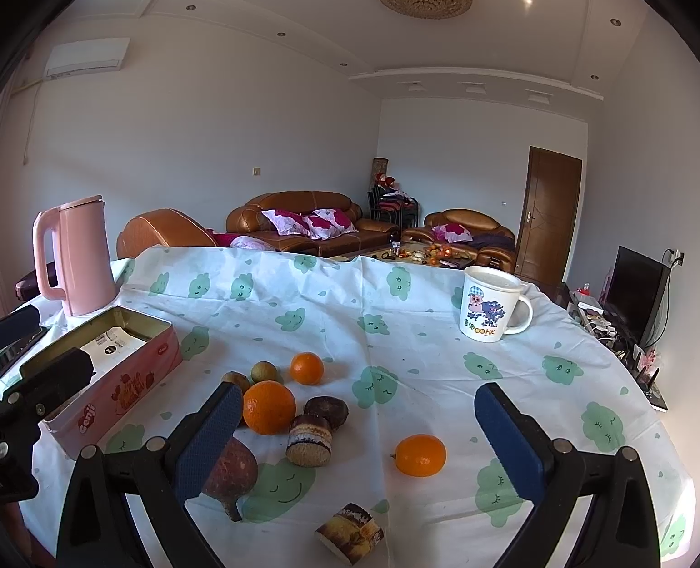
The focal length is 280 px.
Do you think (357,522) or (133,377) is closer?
(357,522)

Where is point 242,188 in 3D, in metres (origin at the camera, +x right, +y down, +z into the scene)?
(-1.172, -1.056, 2.757)

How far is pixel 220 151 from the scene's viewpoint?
7.864 feet

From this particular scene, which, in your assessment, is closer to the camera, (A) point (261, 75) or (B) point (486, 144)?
(A) point (261, 75)

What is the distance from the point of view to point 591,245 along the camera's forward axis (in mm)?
2576

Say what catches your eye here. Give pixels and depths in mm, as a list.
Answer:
- cartoon mug [489,305]: 363 mm
- lone orange [420,455]: 173 mm
- purple passion fruit [330,410]: 216 mm

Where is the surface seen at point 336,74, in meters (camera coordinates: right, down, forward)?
(-0.225, -3.134, 3.295)

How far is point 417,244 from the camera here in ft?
9.12

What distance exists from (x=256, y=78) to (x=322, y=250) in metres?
2.19

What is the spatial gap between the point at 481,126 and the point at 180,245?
4.42 metres

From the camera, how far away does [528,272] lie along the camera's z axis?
12.063 feet

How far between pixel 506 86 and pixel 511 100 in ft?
1.58

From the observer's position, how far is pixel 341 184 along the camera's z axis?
408.3 cm

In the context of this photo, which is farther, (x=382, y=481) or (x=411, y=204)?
(x=411, y=204)

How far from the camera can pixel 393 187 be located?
453.8cm

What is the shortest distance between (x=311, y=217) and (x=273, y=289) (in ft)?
8.48

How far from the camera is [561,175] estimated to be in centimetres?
306.4

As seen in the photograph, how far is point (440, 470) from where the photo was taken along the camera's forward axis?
17.9 centimetres
